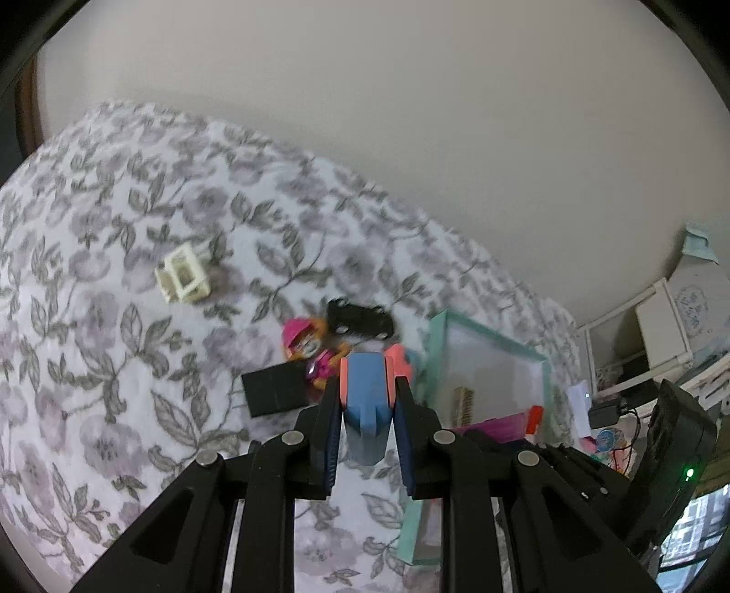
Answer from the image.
The distance separating pixel (409, 523) and the black box at (276, 388) is roughly 184 mm.
The camera is separated from the black box at (276, 388) by 215 mm.
The depth at pixel (555, 405) is 397 mm.
The distance of pixel (272, 413) from the cream clip at (182, 278) is about 149 mm.
The direct distance between pixel (386, 344) and pixel (229, 181) works out to 294 mm.
